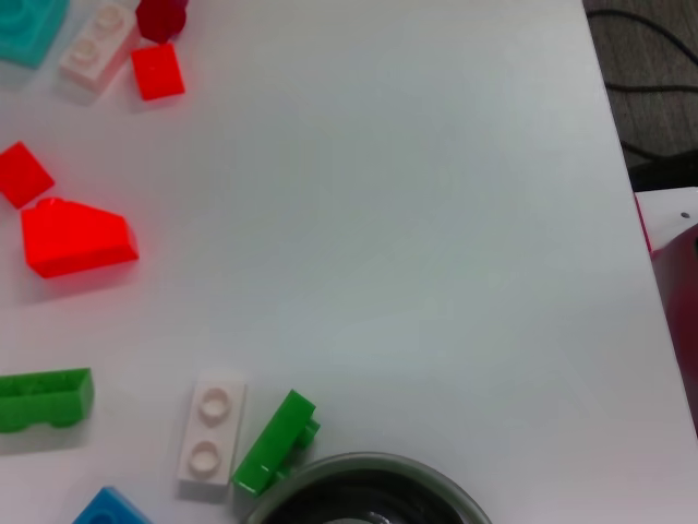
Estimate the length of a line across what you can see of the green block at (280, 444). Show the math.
Real size: about 3.2 cm
Endpoints: (249, 492), (310, 401)
Apparent size = sqrt((310 - 249)^2 + (492 - 401)^2) = 110 px
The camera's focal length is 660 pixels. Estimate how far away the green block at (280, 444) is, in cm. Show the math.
Distance = focal length * real size / apparent size = 660 * 3.2 / 110 = 19.2 cm
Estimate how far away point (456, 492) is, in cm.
19.0
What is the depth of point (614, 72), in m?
1.204
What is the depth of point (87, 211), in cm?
21.9
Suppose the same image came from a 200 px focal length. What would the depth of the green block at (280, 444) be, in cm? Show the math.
Distance = focal length * real size / apparent size = 200 * 3.2 / 110 = 5.8 cm
